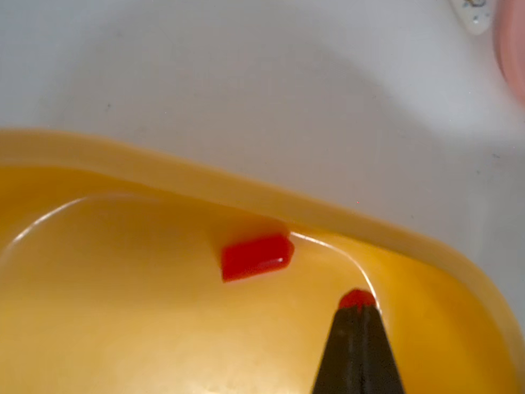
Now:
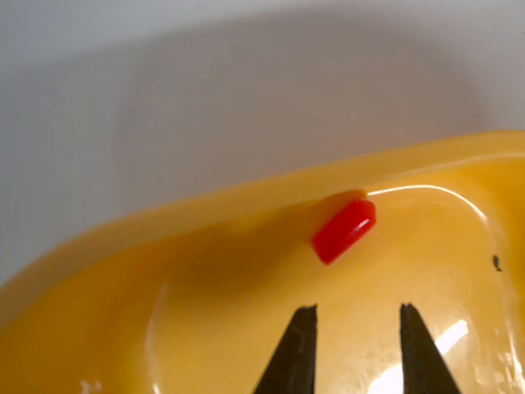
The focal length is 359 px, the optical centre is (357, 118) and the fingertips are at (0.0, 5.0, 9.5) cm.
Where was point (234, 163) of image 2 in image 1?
[185, 137]
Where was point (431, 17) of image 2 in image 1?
[414, 116]
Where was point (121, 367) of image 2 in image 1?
out of view
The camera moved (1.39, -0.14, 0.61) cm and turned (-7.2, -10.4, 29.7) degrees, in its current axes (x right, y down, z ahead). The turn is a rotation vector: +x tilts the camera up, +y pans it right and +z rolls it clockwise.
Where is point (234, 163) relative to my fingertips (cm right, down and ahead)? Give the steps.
Same point in image 1: (185, 137)
Lens distortion: small
Without the rotation = (185, 137) rotated by (7.2, 10.4, -29.7) degrees = (276, 155)
Shift in x = 276 − 234 = 42 px
Pixels from centre = 276 − 357 = -81 px
Depth = (focal length × move right − pixels from centre × move ahead) ÷ shift = (359 × 1.39 − (-81) × 0.61) ÷ 42 = (499.01 − (-49.41)) ÷ 42 = 548.42 ÷ 42 = 13.1 cm
Right of the camera = (x − centre x) × depth ÷ focal length = (234 − 357) × 13.1 ÷ 359 = -4.5 cm
Down from the camera = (y − centre y) × depth ÷ focal length = (163 − 118) × 13.1 ÷ 359 = 1.6 cm
Offset = (right, down, depth) − fingertips = (-4.5, 1.6, 13.1) − (0.0, 5.0, 9.5) = (-4.5, -3.4, 3.6) cm
If I closed now, would that point be between the fingertips? no
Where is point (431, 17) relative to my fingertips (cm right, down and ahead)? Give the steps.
Same point in image 1: (414, 116)
Lens distortion: small
Without the rotation = (414, 116) rotated by (7.2, 10.4, -29.7) degrees = (461, 24)
Shift in x = 461 − 431 = 30 px
Pixels from centre = 461 − 357 = 104 px
Depth = (focal length × move right − pixels from centre × move ahead) ÷ shift = (359 × 1.39 − 104 × 0.61) ÷ 30 = (499.01 − 63.44) ÷ 30 = 435.57 ÷ 30 = 14.5 cm
Right of the camera ≈ 3.0 cm
Down from the camera ≈ -3.8 cm
Offset = (right, down, depth) − fingertips = (3.0, -3.8, 14.5) − (0.0, 5.0, 9.5) = (3.0, -8.8, 5.0) cm
If I closed now, would that point be between the fingertips? no
